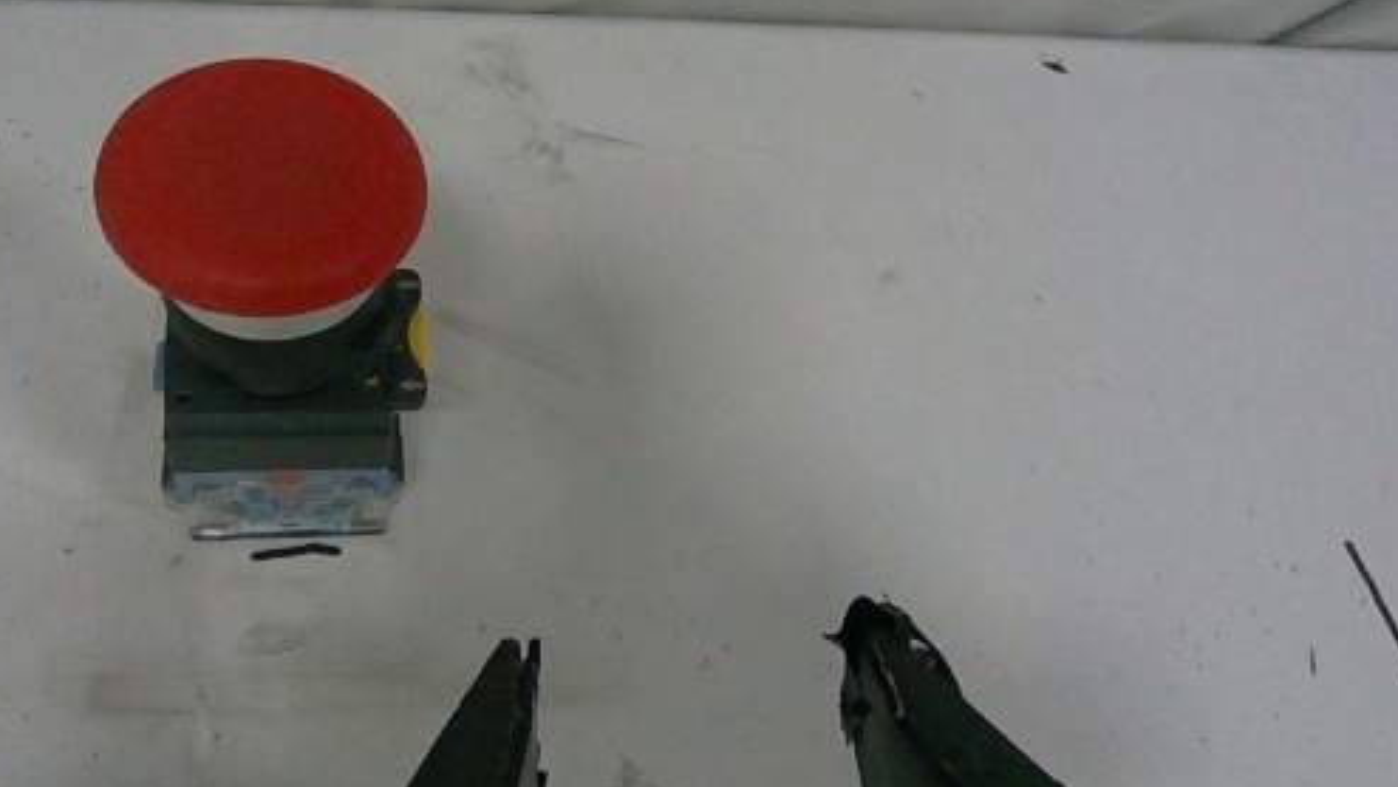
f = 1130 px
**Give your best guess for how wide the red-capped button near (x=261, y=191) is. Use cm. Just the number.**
3.7

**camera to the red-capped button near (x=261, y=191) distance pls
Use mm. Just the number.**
132

